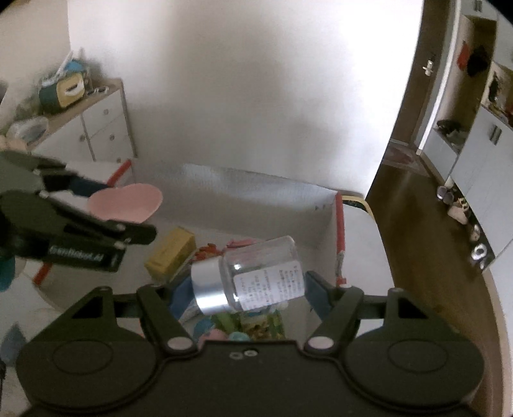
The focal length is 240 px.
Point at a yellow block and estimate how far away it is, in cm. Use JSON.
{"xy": [179, 243], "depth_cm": 27.7}
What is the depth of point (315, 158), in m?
1.04
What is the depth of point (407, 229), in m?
1.39
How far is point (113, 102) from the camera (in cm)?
85.1
